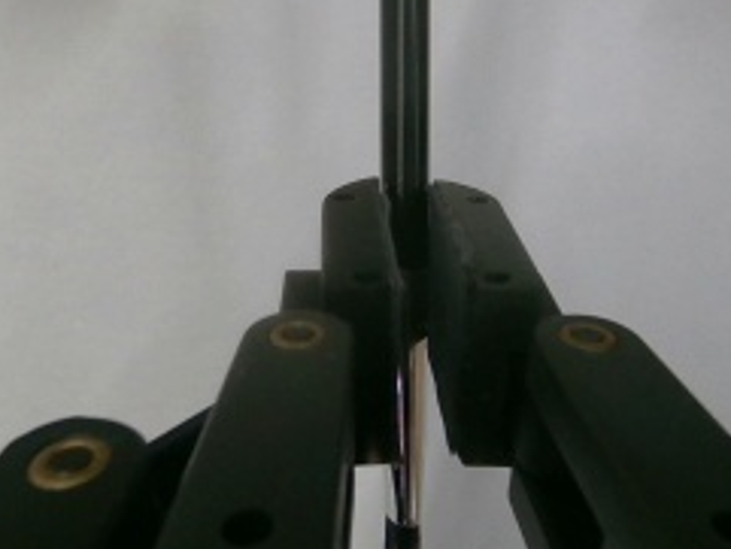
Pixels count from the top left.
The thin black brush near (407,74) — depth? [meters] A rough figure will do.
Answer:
0.10 metres
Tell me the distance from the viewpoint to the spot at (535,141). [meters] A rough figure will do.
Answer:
0.17 metres
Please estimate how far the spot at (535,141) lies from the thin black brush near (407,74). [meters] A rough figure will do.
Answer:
0.08 metres
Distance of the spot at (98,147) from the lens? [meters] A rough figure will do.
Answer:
0.18 metres
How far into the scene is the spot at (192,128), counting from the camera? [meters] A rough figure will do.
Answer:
0.18 metres
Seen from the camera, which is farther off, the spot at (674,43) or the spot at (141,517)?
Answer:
the spot at (674,43)
